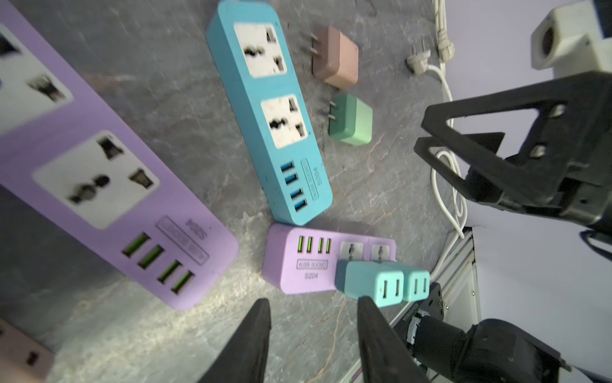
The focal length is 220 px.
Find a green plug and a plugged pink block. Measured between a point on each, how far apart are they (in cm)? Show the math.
Green plug: at (351, 113), depth ~ 22.3 cm
Plugged pink block: at (298, 270), depth ~ 17.3 cm
Offset across the image ~ 14.4 cm
Depth offset = 22.3 - 17.3 = 5.0 cm
Straight-line distance = sqrt(offset across the image**2 + depth offset**2) = sqrt(14.4**2 + 5.0**2) = 15.2 cm
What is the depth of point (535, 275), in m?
0.47
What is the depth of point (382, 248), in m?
0.24
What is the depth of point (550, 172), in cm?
11.1
